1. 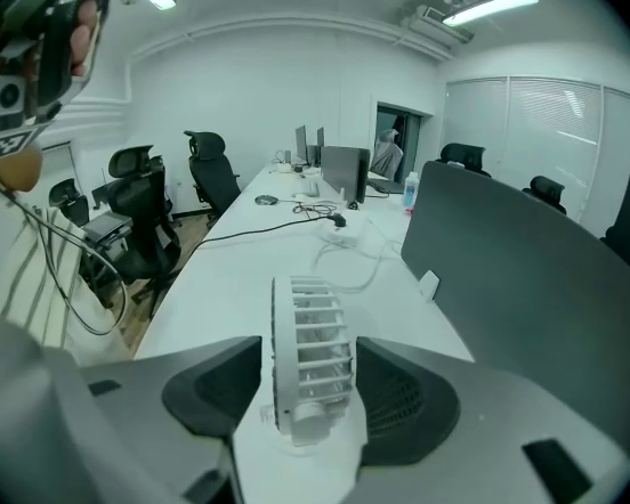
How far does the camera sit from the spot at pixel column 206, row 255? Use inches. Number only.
17.2
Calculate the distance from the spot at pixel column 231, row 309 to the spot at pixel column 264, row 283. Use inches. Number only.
3.5
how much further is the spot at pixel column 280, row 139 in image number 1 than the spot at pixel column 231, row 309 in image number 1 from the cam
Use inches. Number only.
77.1
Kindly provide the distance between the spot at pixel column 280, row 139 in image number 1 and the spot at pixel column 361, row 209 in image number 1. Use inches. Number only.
88.3
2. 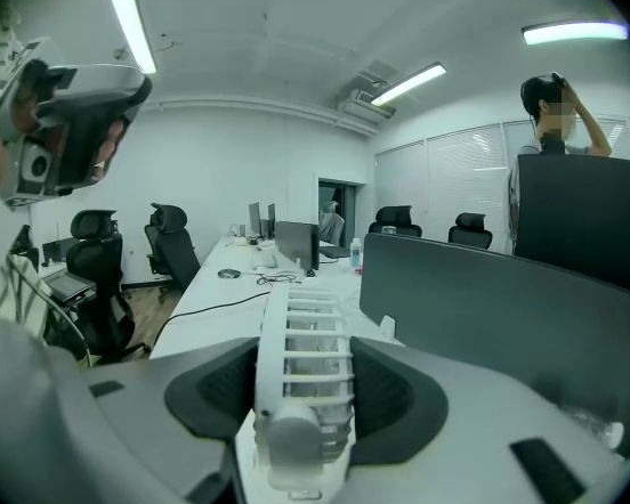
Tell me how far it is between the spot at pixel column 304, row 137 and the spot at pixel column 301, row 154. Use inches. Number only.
13.1
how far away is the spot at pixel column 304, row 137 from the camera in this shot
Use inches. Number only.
107.8
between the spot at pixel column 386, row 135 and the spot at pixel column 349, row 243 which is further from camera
spot at pixel column 349, row 243
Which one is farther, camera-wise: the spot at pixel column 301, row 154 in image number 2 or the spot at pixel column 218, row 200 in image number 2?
spot at pixel column 301, row 154 in image number 2
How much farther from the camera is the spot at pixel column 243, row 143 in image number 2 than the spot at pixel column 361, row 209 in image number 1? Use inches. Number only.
64.5
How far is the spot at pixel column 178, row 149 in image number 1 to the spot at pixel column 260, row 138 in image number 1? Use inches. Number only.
53.7
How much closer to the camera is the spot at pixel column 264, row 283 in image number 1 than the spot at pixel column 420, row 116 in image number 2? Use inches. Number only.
68.8
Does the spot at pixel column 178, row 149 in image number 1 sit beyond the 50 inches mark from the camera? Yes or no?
yes
